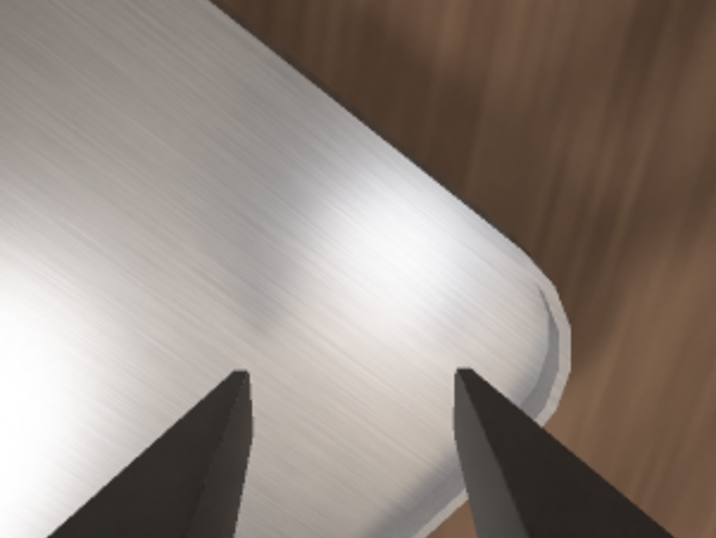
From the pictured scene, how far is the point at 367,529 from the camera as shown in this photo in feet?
0.466

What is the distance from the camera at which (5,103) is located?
0.109m

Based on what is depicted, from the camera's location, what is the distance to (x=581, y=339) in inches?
5.05

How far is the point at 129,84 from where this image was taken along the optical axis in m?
0.107

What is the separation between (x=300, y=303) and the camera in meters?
0.122

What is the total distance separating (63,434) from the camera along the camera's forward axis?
0.134 metres

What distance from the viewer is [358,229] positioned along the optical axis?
11.7cm
